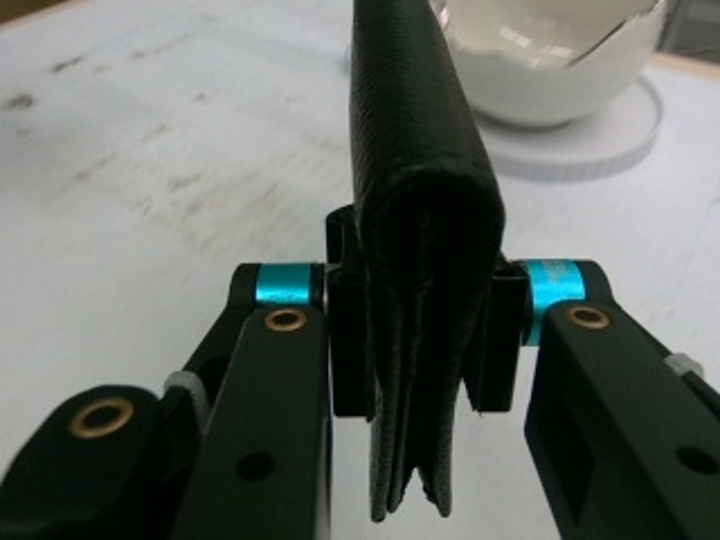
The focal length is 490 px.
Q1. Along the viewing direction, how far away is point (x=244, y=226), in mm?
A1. 295 millimetres

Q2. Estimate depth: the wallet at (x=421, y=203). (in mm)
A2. 68 millimetres

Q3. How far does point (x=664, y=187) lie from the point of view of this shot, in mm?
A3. 297 millimetres

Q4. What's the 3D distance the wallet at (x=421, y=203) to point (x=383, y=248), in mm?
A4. 9 millimetres

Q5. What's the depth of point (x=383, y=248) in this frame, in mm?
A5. 72 millimetres

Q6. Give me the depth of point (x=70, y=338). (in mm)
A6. 247 millimetres

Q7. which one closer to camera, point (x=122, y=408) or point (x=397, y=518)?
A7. point (x=122, y=408)

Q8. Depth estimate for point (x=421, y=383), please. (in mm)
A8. 84 millimetres

